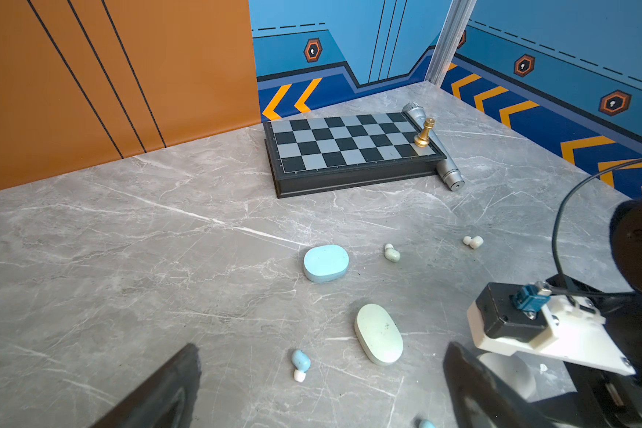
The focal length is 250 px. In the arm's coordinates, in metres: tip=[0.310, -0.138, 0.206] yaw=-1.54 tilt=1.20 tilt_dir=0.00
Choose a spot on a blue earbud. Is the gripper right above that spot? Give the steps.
Blue earbud: pixel (300, 364)
Spot straight below the gripper: (303, 416)
Offset right in the image ≈ -0.005 m
Offset up in the image ≈ 0.038 m
Image right, in the arm's axes = (cos(yaw), sin(yaw)) = (cos(-1.54), sin(-1.54)) = (0.031, -1.000)
Image up, in the arm's axes = (-sin(yaw), cos(yaw)) = (1.000, 0.031)
Move = offset right × image right + offset up × image up = -0.005 × (0.031, -1.000) + 0.038 × (1.000, 0.031) = (0.038, 0.006) m
Goal = tip + move = (0.310, -0.138) + (0.038, 0.006) = (0.348, -0.132) m
Length of the move = √(0.038² + 0.006²) = 0.038 m
Lined up (within 0.02 m)? 0.038 ≥ 0.02, so no
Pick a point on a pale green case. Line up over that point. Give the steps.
Pale green case: pixel (378, 333)
Spot straight below the gripper: (303, 416)
Offset right in the image ≈ 0.078 m
Offset up in the image ≈ 0.065 m
Image right, in the arm's axes = (cos(yaw), sin(yaw)) = (cos(-1.54), sin(-1.54)) = (0.031, -1.000)
Image up, in the arm's axes = (-sin(yaw), cos(yaw)) = (1.000, 0.031)
Move = offset right × image right + offset up × image up = 0.078 × (0.031, -1.000) + 0.065 × (1.000, 0.031) = (0.067, -0.076) m
Goal = tip + move = (0.310, -0.138) + (0.067, -0.076) = (0.377, -0.214) m
Length of the move = √(0.067² + (-0.076)²) = 0.101 m
Lined up before moving (within 0.02 m)? 0.101 ≥ 0.02, so no
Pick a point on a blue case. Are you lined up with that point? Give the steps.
Blue case: pixel (326, 263)
Spot straight below the gripper: (303, 416)
Offset right in the image ≈ 0.022 m
Offset up in the image ≈ 0.143 m
Image right, in the arm's axes = (cos(yaw), sin(yaw)) = (cos(-1.54), sin(-1.54)) = (0.031, -1.000)
Image up, in the arm's axes = (-sin(yaw), cos(yaw)) = (1.000, 0.031)
Move = offset right × image right + offset up × image up = 0.022 × (0.031, -1.000) + 0.143 × (1.000, 0.031) = (0.144, -0.018) m
Goal = tip + move = (0.310, -0.138) + (0.144, -0.018) = (0.454, -0.156) m
Length of the move = √(0.144² + (-0.018)²) = 0.145 m
Lined up (within 0.02 m)? 0.145 ≥ 0.02, so no
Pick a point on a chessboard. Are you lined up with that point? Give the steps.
Chessboard: pixel (345, 149)
Spot straight below the gripper: (303, 416)
Offset right in the image ≈ 0.059 m
Offset up in the image ≈ 0.357 m
Image right, in the arm's axes = (cos(yaw), sin(yaw)) = (cos(-1.54), sin(-1.54)) = (0.031, -1.000)
Image up, in the arm's axes = (-sin(yaw), cos(yaw)) = (1.000, 0.031)
Move = offset right × image right + offset up × image up = 0.059 × (0.031, -1.000) + 0.357 × (1.000, 0.031) = (0.359, -0.048) m
Goal = tip + move = (0.310, -0.138) + (0.359, -0.048) = (0.669, -0.186) m
Length of the move = √(0.359² + (-0.048)²) = 0.362 m
Lined up (within 0.02 m)? 0.362 ≥ 0.02, so no
